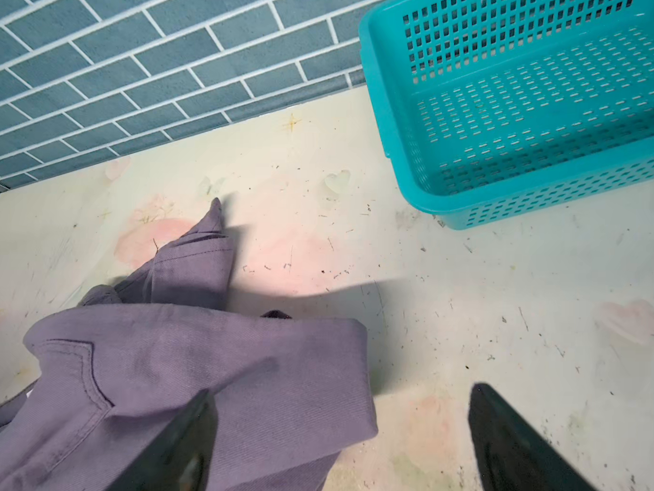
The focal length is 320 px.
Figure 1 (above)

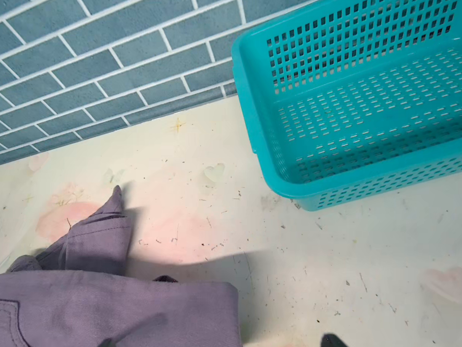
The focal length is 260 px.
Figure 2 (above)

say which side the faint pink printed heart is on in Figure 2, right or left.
right
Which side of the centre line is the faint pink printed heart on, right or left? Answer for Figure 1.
right
